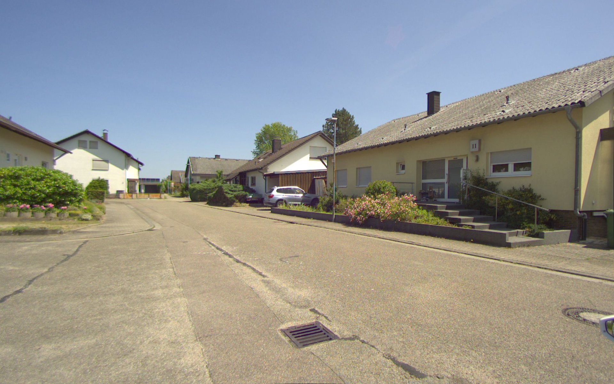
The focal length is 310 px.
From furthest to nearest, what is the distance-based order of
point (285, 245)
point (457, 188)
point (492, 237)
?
point (457, 188) > point (492, 237) > point (285, 245)

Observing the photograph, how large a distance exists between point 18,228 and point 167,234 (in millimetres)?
4562

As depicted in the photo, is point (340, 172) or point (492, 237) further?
point (340, 172)

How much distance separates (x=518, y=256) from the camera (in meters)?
7.44

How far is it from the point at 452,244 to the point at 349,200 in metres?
7.93

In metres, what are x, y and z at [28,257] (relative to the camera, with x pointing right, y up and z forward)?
(-5.80, -1.25, 6.50)

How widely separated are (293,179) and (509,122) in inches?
684

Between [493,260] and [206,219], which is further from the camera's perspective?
[206,219]

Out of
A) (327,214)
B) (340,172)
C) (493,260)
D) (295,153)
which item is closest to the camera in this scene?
(493,260)

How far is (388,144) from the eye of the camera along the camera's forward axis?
712 inches

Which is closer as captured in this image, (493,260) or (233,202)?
(493,260)

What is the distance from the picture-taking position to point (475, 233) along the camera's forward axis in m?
9.45

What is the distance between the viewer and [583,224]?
10.5 metres

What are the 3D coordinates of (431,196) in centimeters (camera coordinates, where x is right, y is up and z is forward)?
(605, -8, 1562)

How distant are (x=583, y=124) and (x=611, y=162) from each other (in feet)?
7.33

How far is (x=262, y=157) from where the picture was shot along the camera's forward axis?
32.6 metres

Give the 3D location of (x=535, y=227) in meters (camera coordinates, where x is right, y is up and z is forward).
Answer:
(6.93, -0.97, 9.64)

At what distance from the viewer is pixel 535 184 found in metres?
11.1

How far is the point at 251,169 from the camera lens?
33565 mm

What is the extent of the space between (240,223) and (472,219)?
866 centimetres

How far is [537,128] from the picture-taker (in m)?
11.0

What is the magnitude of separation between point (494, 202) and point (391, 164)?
7083mm

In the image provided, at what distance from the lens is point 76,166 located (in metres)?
44.9
